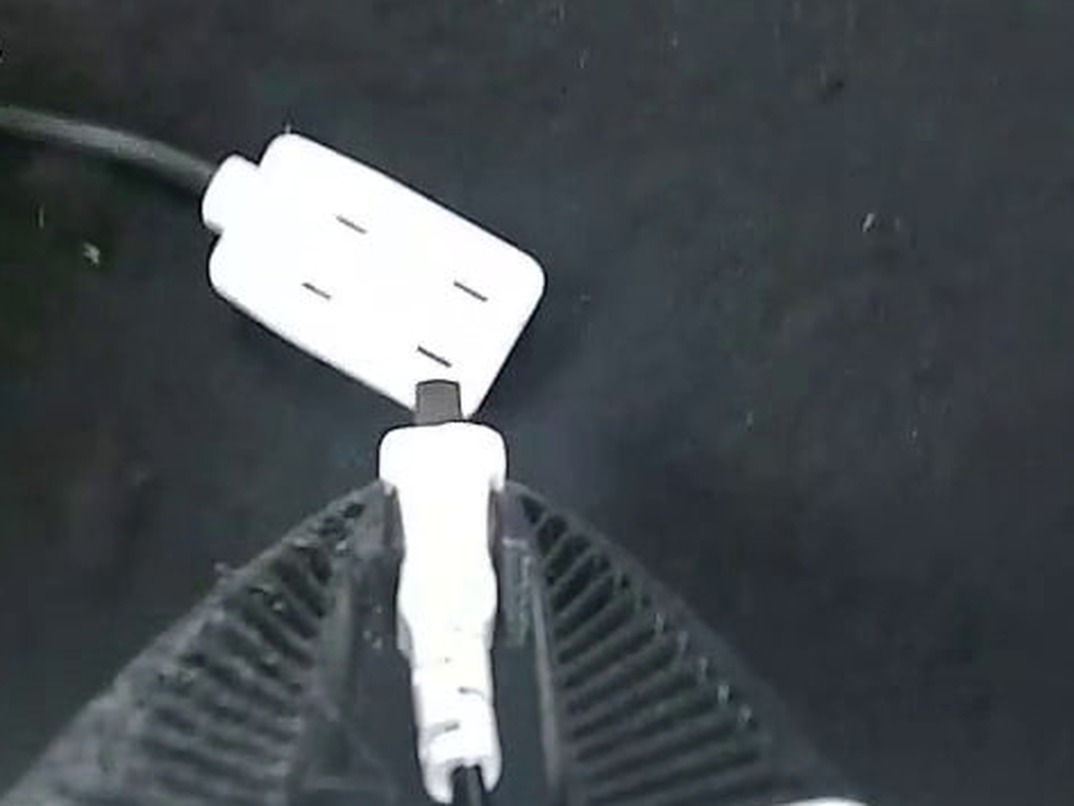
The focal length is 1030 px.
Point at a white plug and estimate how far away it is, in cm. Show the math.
Pixel: (389, 287)
Edges: (210, 188), (508, 353)
Span in the image = √((508 − 210)² + (353 − 188)²) = 341 px
Actual span ≈ 5.6 cm
Distance = focal length × actual span / span in the image = 1030 × 5.6 / 341 = 16.9 cm
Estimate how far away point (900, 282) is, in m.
0.19
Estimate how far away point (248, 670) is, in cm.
9.6
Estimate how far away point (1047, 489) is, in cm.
19.0
